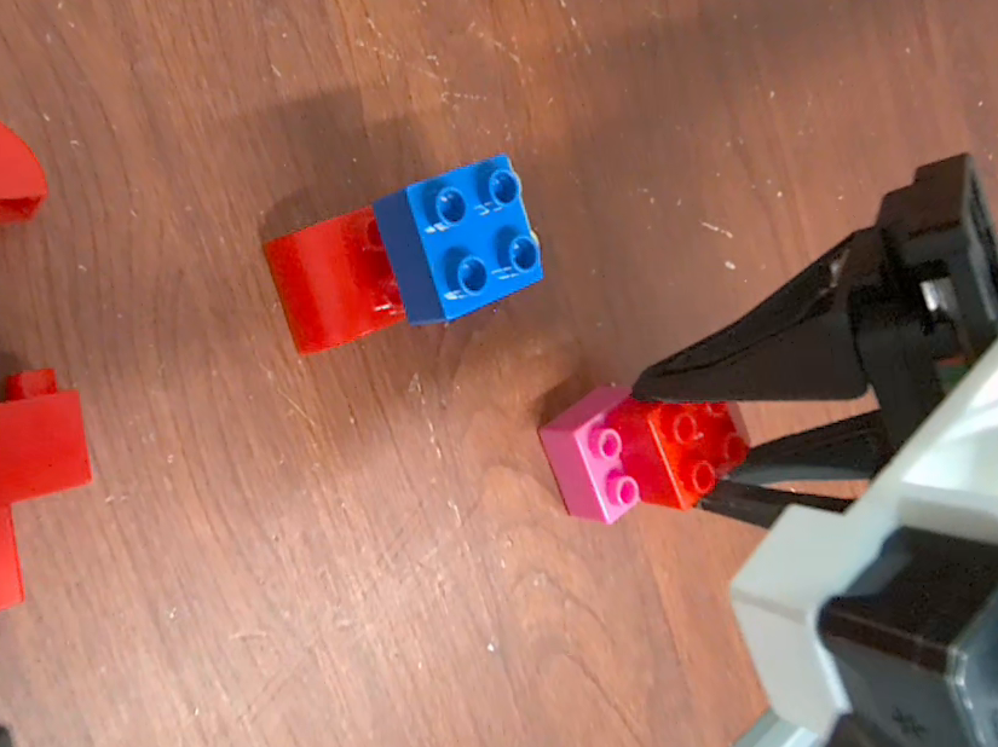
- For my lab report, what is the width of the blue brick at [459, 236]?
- I'd put it at 3.6 centimeters.
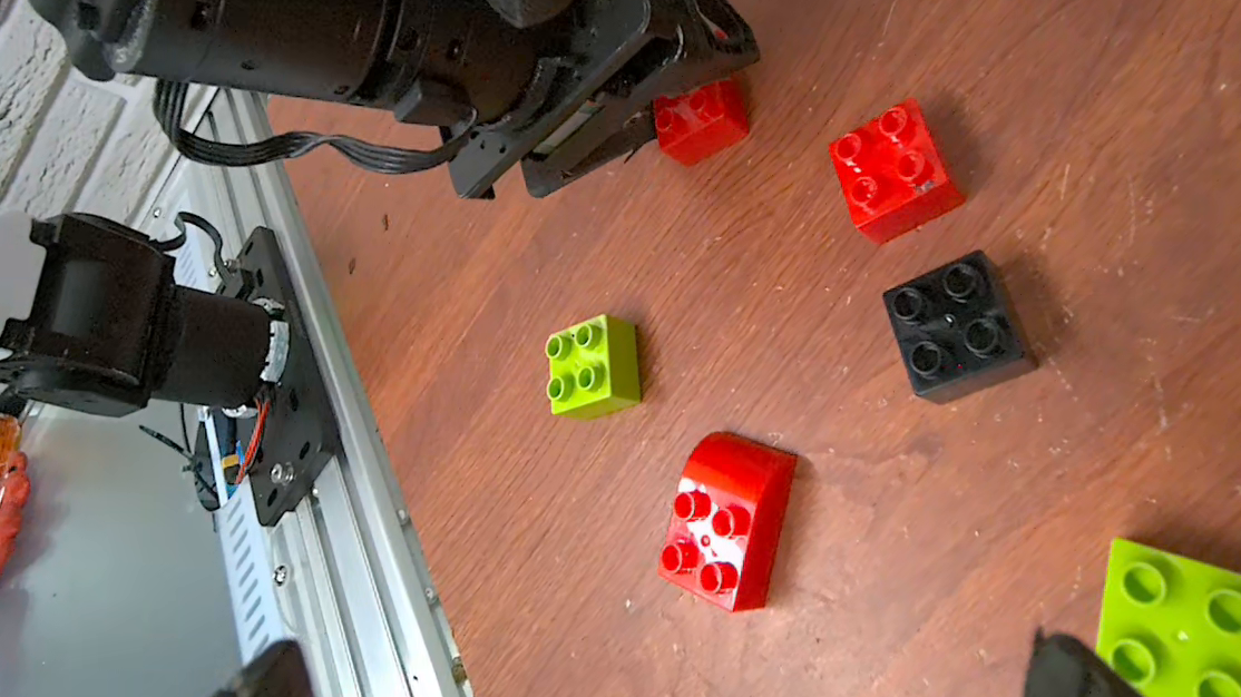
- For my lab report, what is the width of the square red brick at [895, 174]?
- I'd put it at 3.1 centimeters.
